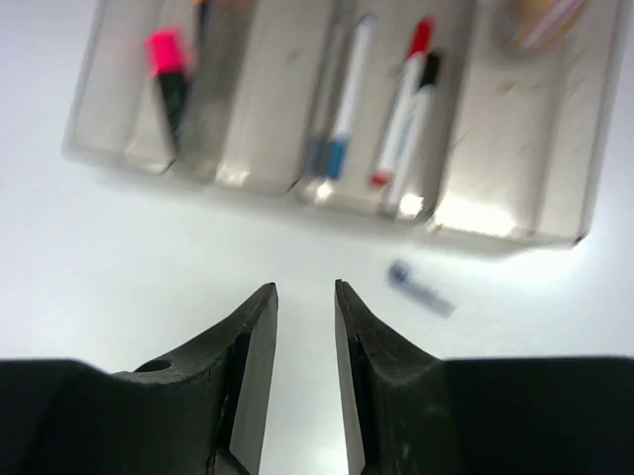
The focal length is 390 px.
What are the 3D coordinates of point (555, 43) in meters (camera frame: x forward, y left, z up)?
(0.244, -0.149, 0.125)

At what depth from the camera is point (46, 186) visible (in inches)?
12.33

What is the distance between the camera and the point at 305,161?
0.28m

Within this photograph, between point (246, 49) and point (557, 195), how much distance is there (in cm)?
24.6

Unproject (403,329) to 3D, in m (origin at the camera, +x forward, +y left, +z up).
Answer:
(0.266, -0.058, -0.060)

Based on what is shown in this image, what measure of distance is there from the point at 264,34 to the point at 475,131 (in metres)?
0.17

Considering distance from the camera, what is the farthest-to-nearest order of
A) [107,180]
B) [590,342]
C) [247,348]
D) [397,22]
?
[107,180] > [397,22] > [590,342] > [247,348]

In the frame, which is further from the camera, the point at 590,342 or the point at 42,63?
the point at 42,63

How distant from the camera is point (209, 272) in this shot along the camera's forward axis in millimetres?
289

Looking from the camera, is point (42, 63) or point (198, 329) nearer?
point (198, 329)

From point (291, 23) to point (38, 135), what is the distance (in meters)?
0.23

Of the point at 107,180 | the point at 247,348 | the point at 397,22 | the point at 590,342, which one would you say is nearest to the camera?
the point at 247,348

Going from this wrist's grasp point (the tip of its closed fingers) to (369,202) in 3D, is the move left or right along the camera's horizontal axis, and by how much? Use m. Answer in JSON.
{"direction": "right", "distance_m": 0.040}

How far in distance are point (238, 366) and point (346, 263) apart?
0.656 feet

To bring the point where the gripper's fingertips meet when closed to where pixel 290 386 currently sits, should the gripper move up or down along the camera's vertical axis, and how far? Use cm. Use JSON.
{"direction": "down", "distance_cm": 8.3}

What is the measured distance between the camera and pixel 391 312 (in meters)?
0.27

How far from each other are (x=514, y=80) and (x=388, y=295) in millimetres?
173

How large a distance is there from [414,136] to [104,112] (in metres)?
0.24

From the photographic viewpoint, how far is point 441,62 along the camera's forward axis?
0.27 meters

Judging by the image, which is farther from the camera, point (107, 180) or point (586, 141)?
point (107, 180)

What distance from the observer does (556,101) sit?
0.26 meters

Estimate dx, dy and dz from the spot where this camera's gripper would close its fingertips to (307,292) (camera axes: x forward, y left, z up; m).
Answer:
(0.128, 0.003, -0.018)

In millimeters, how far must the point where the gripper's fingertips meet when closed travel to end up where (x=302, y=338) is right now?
136

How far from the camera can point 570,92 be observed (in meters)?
0.26

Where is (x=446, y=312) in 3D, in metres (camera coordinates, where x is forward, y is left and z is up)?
(0.263, -0.086, -0.048)

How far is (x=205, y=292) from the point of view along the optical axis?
0.29 meters

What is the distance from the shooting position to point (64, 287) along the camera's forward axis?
30.4cm
